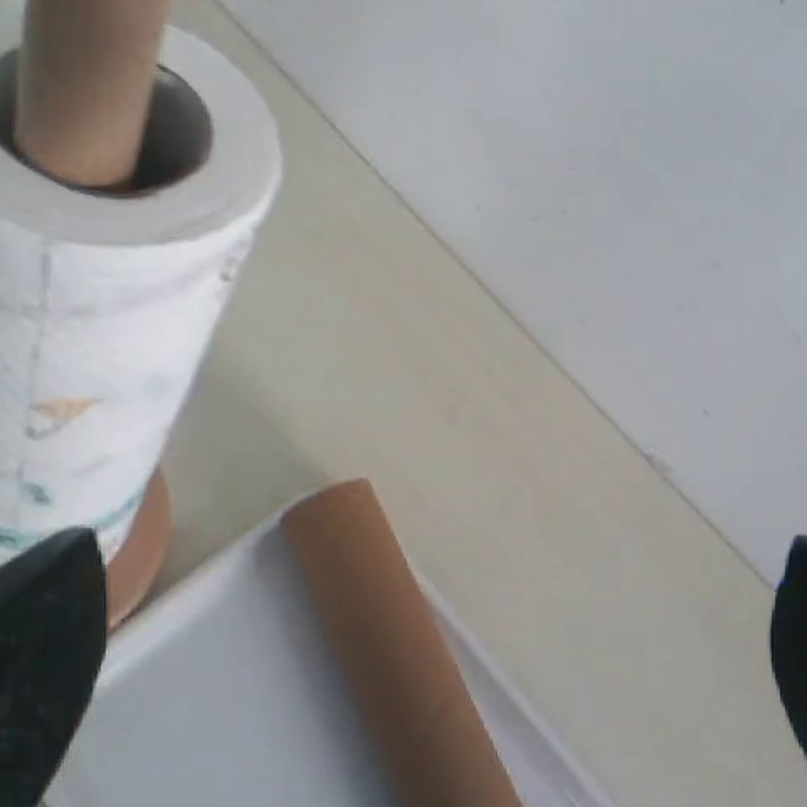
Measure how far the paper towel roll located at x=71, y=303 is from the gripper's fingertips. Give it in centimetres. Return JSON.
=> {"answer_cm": 12.6}
